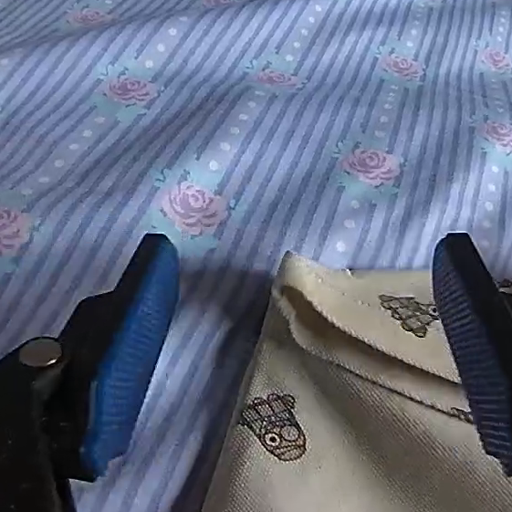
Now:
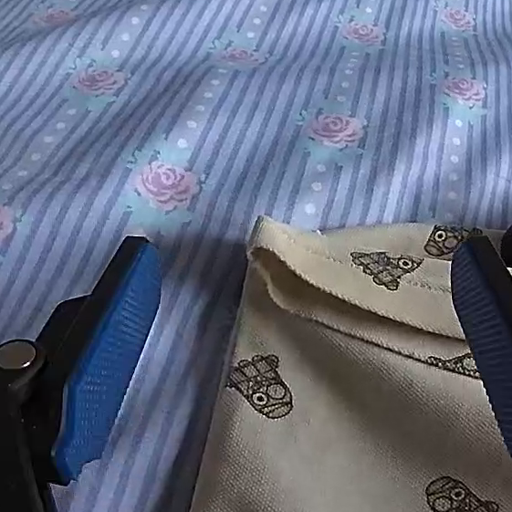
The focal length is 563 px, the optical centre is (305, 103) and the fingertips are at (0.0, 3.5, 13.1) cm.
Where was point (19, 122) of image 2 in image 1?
[44, 125]
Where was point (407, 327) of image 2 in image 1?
[430, 375]
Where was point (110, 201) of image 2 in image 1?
[135, 219]
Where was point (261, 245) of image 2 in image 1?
[287, 283]
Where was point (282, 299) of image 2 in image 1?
[304, 339]
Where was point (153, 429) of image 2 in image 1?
[160, 461]
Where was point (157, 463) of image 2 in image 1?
[160, 498]
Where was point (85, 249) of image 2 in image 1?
[104, 267]
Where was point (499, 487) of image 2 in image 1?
out of view
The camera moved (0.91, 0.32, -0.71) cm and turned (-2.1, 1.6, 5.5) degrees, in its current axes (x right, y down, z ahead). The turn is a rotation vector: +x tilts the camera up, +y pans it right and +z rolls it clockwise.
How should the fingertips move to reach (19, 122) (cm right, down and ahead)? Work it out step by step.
Match in image 1: (44, 125)
Lens distortion: too large to triangulate
Estimated depth ≈ 20.4 cm
Right of the camera ≈ -11.4 cm
Down from the camera ≈ 0.8 cm
From the fingertips = (right, down, depth) − fingertips = (-11.4, 0.8, 20.4) − (0.0, 3.5, 13.1) = (-11.4, -2.7, 7.3) cm
If I closed now, would that point be between the fingertips? no
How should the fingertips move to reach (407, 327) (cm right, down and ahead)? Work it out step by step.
Match in image 1: (430, 375)
Lens distortion: too large to triangulate
Estimated depth ≈ 15.7 cm
Right of the camera ≈ 3.1 cm
Down from the camera ≈ 6.7 cm
From the fingertips = (right, down, depth) − fingertips = (3.1, 6.7, 15.7) − (0.0, 3.5, 13.1) = (3.1, 3.2, 2.6) cm
If I closed now, would that point be between the fingertips? no
